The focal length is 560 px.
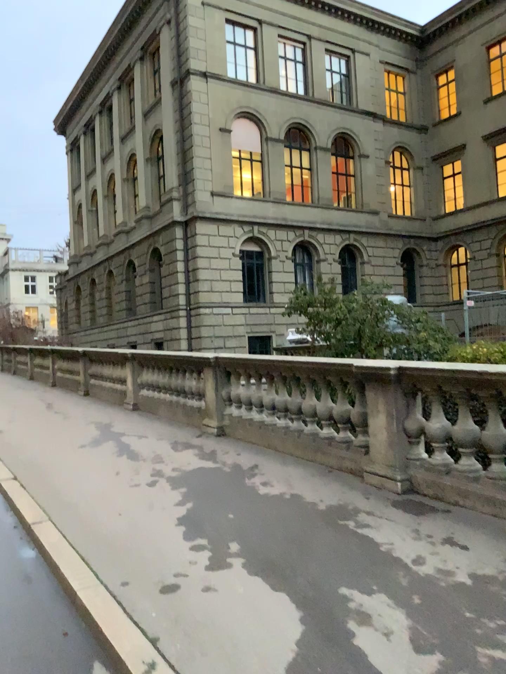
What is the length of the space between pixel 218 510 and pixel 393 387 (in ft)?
5.74

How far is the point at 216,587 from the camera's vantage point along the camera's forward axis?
3098mm

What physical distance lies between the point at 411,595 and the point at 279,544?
3.16 feet

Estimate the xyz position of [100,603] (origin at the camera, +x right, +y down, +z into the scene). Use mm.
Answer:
(-807, 1455, 2988)

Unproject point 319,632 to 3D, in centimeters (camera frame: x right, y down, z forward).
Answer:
(31, 141, 262)

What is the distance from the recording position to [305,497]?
14.8 feet

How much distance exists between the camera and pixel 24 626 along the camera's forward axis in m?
2.92

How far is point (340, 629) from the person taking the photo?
2.63m

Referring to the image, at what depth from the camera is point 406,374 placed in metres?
4.61

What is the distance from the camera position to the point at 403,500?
4.34m

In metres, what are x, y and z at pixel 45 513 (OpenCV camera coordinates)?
(-1.67, 1.48, 4.52)

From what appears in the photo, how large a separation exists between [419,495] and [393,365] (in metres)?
1.04

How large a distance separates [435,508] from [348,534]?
2.70 ft

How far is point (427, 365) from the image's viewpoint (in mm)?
4406

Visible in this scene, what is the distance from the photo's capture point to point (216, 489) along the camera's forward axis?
4816 mm

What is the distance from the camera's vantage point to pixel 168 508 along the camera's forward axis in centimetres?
442
